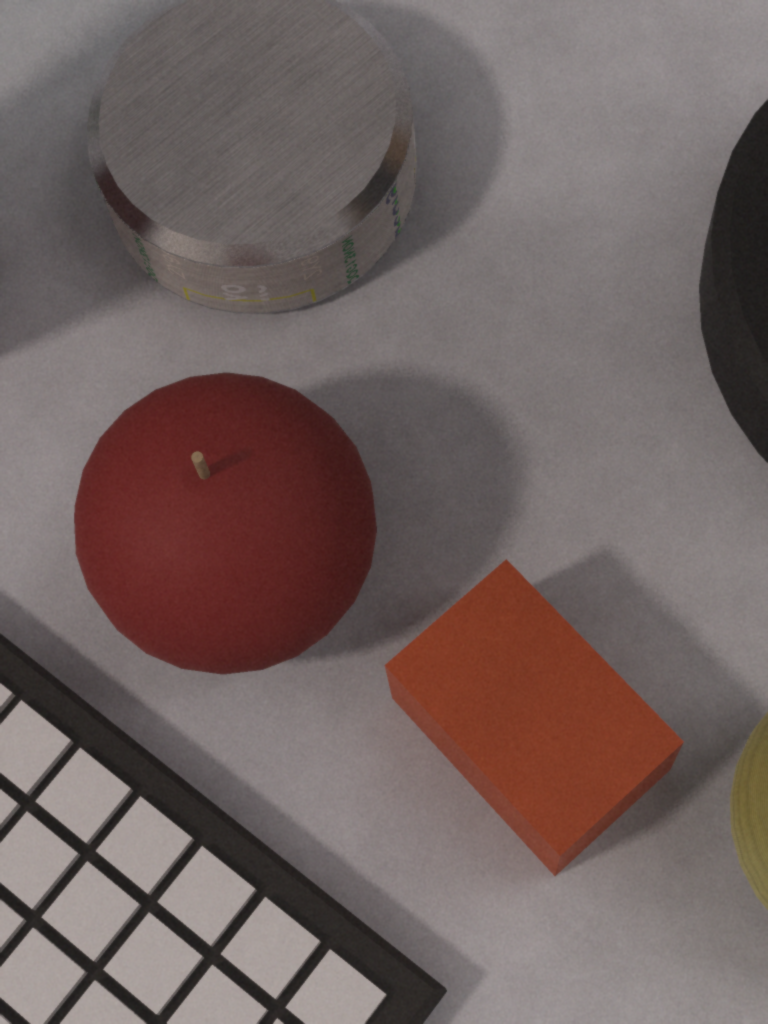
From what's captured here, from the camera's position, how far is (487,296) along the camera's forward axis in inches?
18.17

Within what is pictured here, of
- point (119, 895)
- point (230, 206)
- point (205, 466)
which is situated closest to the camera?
point (205, 466)

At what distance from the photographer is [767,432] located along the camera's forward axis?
424mm

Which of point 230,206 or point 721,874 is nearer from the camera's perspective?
point 721,874

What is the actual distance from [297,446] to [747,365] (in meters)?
0.113

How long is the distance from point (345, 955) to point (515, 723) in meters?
0.065

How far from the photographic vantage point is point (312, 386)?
45.6 centimetres

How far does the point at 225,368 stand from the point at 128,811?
0.123 meters

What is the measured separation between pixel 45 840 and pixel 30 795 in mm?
13

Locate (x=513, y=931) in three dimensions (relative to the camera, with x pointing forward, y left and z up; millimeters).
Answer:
(405, -30, -98)

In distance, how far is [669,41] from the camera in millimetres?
485

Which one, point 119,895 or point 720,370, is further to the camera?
point 720,370

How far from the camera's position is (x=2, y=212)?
18.86 inches

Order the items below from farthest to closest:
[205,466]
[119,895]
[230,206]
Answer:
[230,206] → [119,895] → [205,466]

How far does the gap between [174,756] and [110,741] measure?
0.063ft

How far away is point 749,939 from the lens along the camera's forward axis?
0.402 m

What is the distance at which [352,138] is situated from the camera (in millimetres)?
440

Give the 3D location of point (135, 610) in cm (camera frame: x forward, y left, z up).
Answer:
(38.6, 5.5, -2.2)

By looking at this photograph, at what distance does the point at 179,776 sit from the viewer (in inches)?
16.15

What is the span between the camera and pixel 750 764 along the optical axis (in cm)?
37.1

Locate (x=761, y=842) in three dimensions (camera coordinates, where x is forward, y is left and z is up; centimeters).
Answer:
(36.3, -7.9, -6.9)

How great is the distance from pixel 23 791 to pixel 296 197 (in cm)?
16.1
